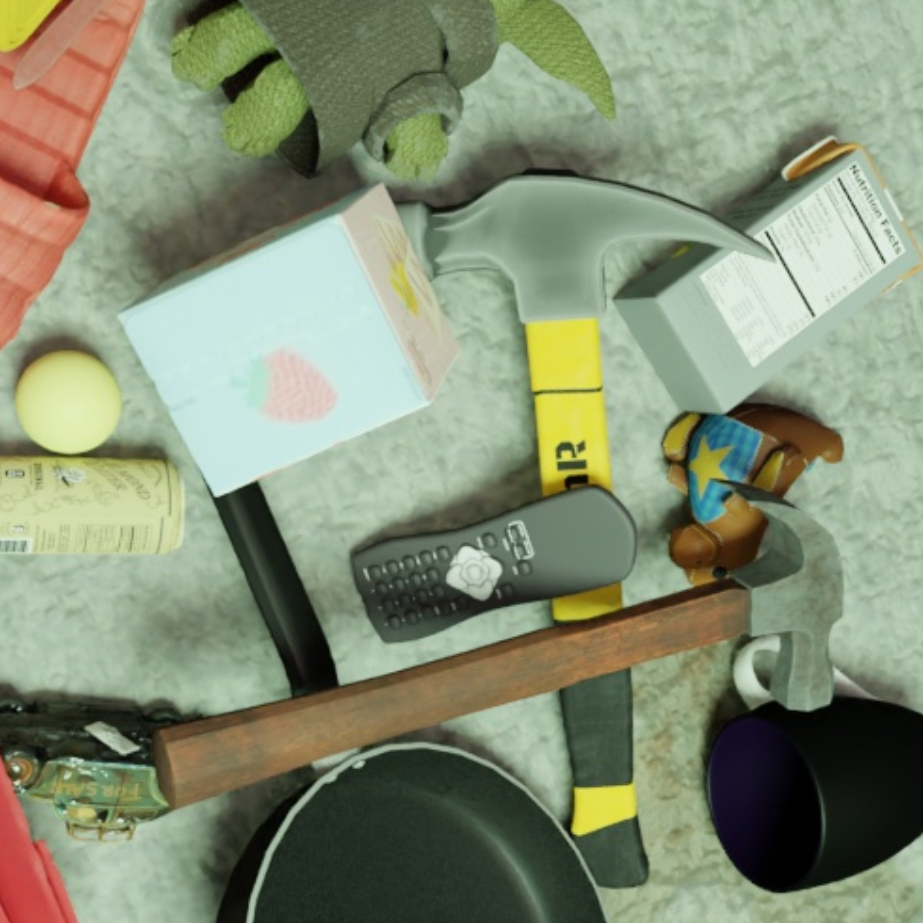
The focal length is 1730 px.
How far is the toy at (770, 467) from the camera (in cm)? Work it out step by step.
Endpoints: (661, 454), (844, 454)
Actual size ≈ 8.5 cm
Size in the image = 844 - 661 = 183 px
Distance from the camera = focal length * actual size / size in the image = 1730 * 8.5 / 183 = 80.4 cm
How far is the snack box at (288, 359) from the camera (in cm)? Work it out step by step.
Endpoints: (161, 402), (431, 281)
Actual size ≈ 11.4 cm
Size in the image = sqrt((431 - 161)^2 + (402 - 281)^2) = 296 px
Distance from the camera = focal length * actual size / size in the image = 1730 * 11.4 / 296 = 66.6 cm
